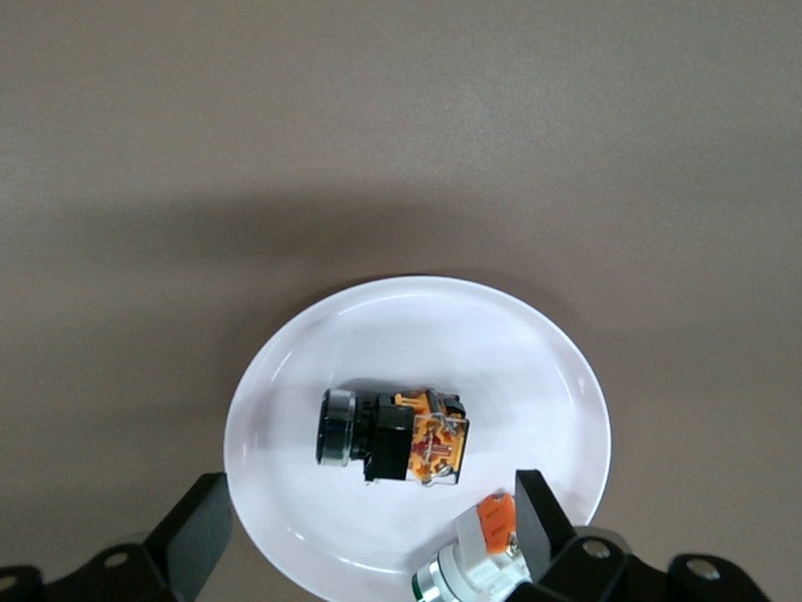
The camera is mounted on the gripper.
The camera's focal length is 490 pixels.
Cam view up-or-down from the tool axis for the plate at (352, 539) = down
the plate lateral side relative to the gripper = left
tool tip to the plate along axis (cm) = 8.7
